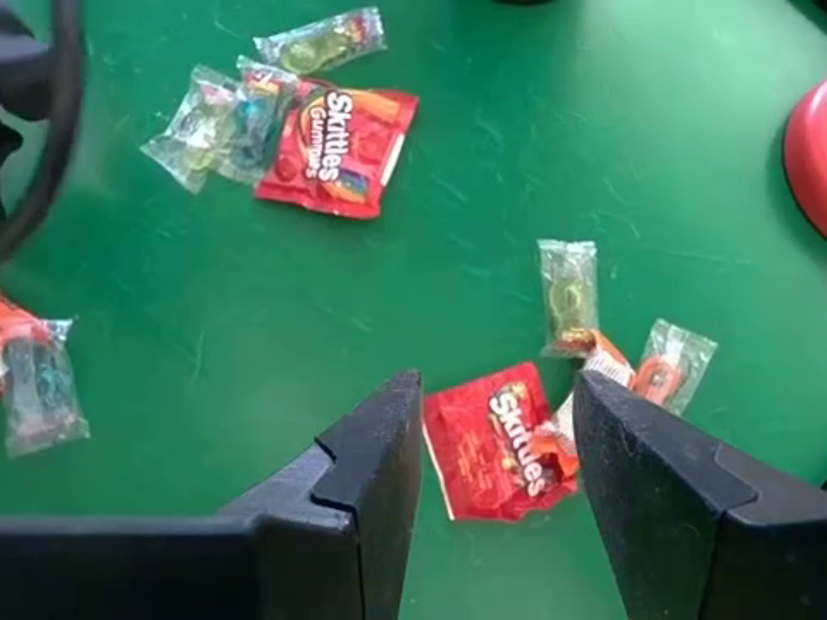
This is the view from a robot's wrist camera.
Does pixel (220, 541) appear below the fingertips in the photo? yes
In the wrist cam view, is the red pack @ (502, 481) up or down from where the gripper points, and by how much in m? 0.143 down
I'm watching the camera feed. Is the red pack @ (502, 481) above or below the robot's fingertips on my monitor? below
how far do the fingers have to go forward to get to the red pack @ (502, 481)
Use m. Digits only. 0.159
